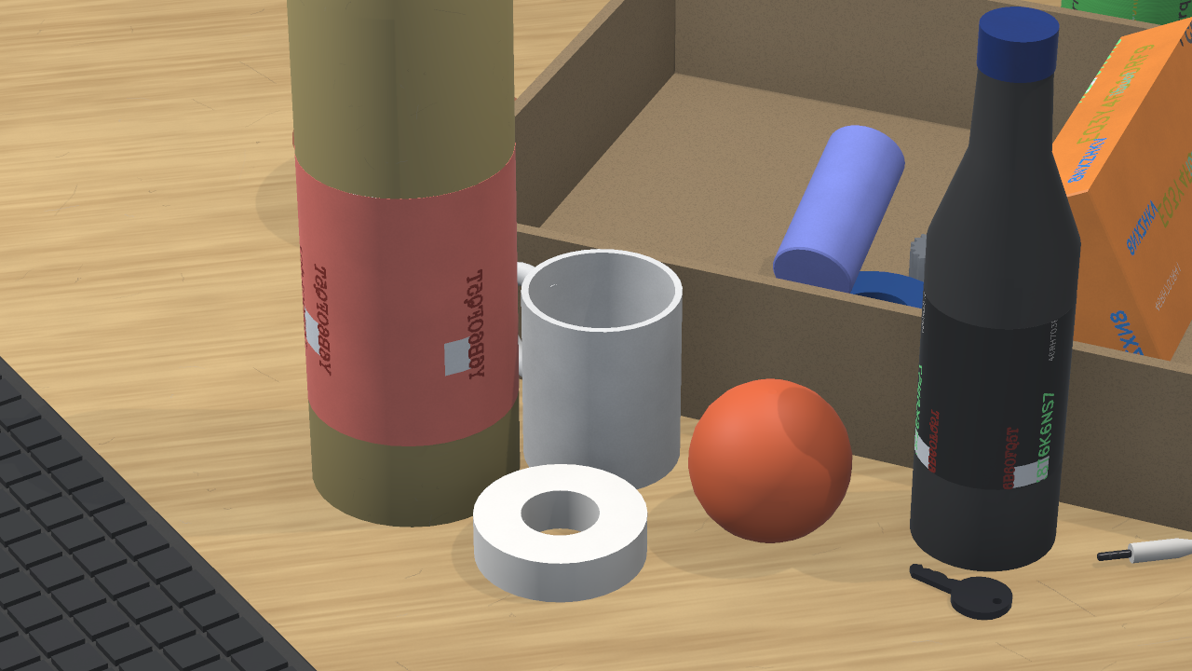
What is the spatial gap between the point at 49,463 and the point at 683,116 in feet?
1.40

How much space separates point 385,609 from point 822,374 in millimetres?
217

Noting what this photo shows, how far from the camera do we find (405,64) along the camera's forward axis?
1281 millimetres

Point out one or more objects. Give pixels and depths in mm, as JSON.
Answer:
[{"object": "plug", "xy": [1151, 551], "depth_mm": 1367}]

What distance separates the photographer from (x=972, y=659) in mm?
1316

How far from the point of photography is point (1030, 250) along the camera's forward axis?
50.86 inches

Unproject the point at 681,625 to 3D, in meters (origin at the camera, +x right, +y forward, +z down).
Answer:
(0.034, 1.335, 0.115)

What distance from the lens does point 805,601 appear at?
4.425ft

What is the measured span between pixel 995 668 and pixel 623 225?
0.37 m

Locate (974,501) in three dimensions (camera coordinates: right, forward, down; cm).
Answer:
(15.1, 134.9, 6.6)

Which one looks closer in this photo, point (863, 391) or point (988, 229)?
point (988, 229)

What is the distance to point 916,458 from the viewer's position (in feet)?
4.48

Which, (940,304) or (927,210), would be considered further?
(927,210)

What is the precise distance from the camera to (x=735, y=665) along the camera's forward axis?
1.31m

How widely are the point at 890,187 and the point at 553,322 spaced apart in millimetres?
211

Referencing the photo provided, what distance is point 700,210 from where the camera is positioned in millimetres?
1611

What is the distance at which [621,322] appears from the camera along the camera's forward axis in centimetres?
144.2
